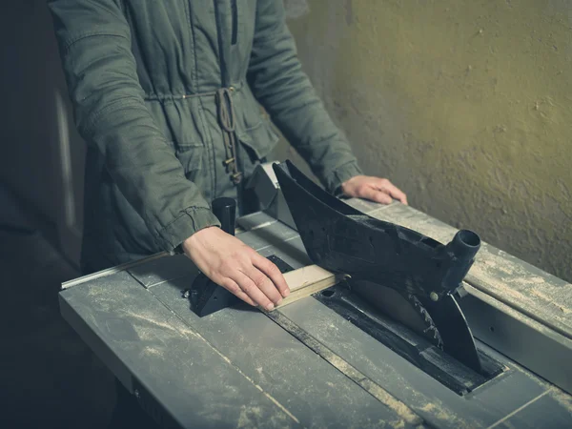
closer one? the jacket pocket located at <259, 141> / the piece of wood
Answer:
the piece of wood
Which one is less deep in the scene, the drawstring cord or the saw blade?
Answer:
the saw blade
What's the grasp width for the drawstring cord? No need to be exact. Say it as you would aloud.
Answer:
three centimetres
the piece of wood, width
No need to be exact. Say it as you would aloud.
Answer:
five centimetres
